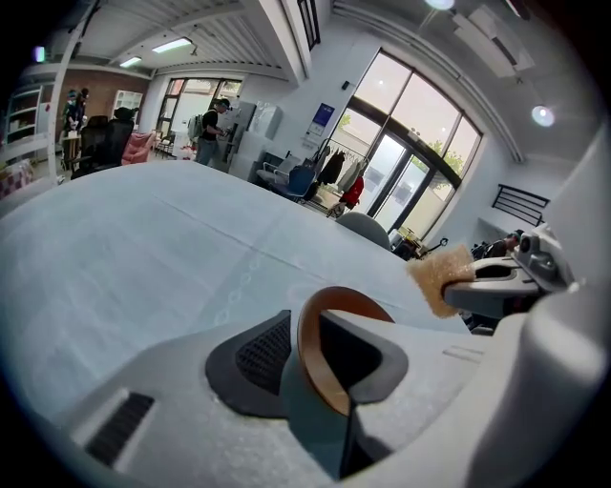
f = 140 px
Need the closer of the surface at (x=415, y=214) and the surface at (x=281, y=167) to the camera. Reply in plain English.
In the comparison between the surface at (x=415, y=214) and the surface at (x=281, y=167), the closer to the camera is the surface at (x=281, y=167).
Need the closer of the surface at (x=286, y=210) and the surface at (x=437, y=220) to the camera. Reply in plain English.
In the comparison between the surface at (x=286, y=210) and the surface at (x=437, y=220), the closer to the camera is the surface at (x=286, y=210).
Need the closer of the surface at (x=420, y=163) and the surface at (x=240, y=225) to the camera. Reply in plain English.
In the comparison between the surface at (x=420, y=163) and the surface at (x=240, y=225), the closer to the camera is the surface at (x=240, y=225).
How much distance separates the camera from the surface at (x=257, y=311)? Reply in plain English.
Looking through the camera, the surface at (x=257, y=311) is about 0.14 meters away.
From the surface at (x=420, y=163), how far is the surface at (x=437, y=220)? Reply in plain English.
The direct distance between the surface at (x=420, y=163) and the surface at (x=437, y=220) works out to 1.64 meters.
